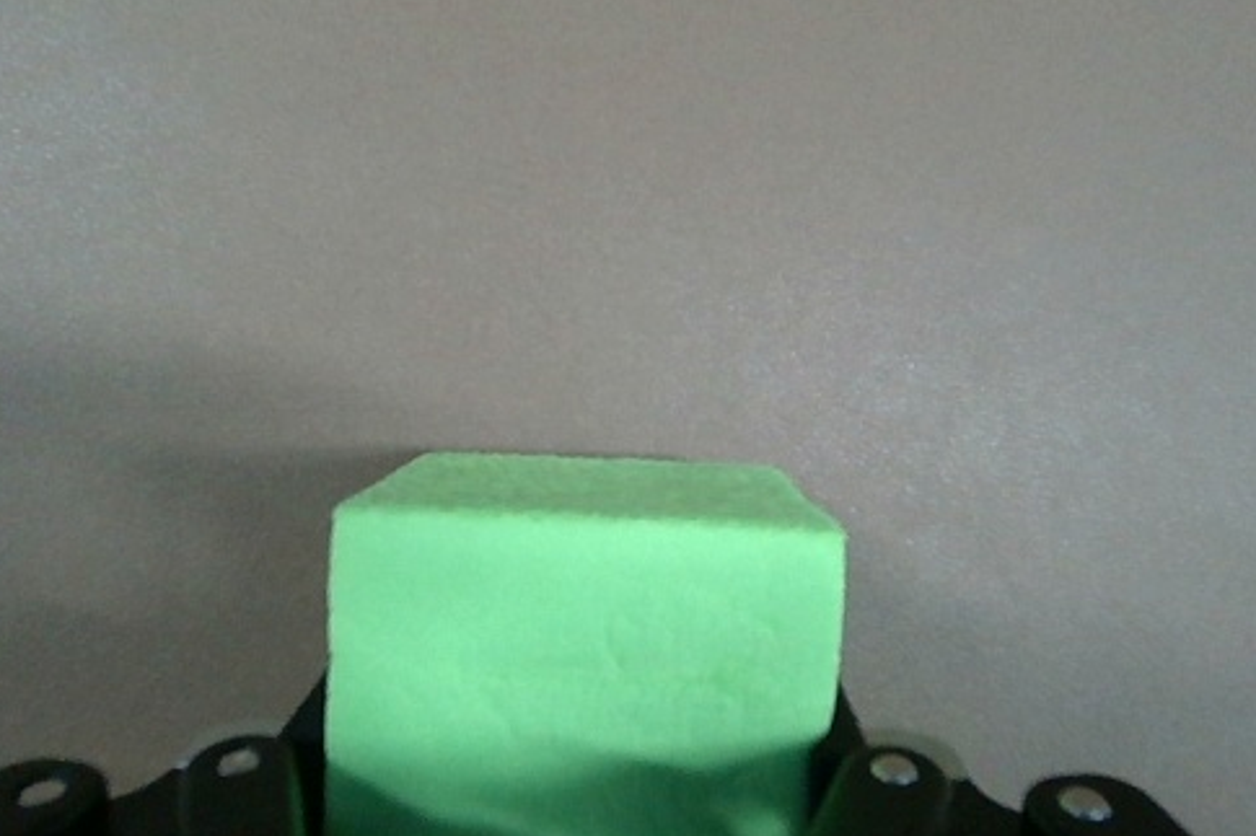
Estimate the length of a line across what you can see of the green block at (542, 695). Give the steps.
Real size ~ 5.9 cm
Opposite edges: (330, 690), (832, 703)
Size in pixels = sqrt((832 - 330)**2 + (703 - 690)**2) = 502 px
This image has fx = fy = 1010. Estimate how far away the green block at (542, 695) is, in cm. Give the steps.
Distance = focal length * real size / size in pixels = 1010 * 5.9 / 502 = 11.9 cm
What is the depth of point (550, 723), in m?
0.116
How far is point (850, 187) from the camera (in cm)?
19.7
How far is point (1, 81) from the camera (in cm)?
17.1
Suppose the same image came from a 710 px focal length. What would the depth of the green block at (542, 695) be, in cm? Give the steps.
Distance = focal length * real size / size in pixels = 710 * 5.9 / 502 = 8.3 cm
